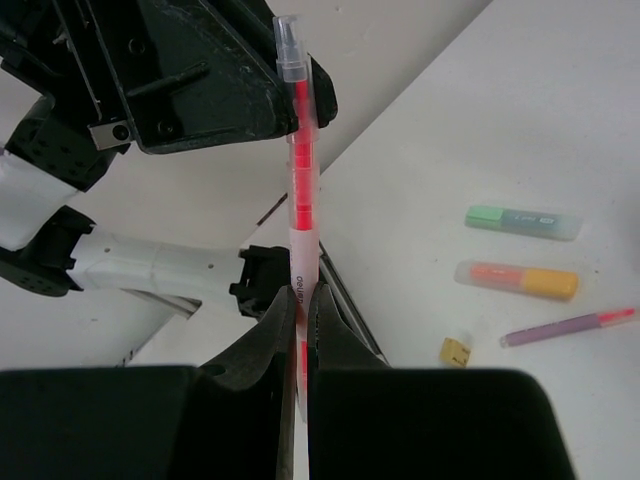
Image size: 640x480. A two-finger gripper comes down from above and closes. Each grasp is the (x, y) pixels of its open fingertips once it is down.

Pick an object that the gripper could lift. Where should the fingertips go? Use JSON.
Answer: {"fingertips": [[511, 302], [527, 258]]}

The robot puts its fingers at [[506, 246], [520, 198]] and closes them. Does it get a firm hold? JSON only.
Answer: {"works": true}

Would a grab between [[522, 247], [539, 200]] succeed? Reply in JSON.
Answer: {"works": true}

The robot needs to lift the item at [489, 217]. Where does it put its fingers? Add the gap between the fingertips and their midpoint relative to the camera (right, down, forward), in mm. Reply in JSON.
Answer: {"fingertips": [[508, 239], [520, 204]], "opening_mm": 43, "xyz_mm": [206, -22, 421]}

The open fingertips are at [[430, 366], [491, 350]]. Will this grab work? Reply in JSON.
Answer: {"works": true}

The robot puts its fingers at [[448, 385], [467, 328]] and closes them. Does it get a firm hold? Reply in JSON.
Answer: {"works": true}

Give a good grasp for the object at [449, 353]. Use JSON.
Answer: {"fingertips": [[438, 349], [482, 359]]}

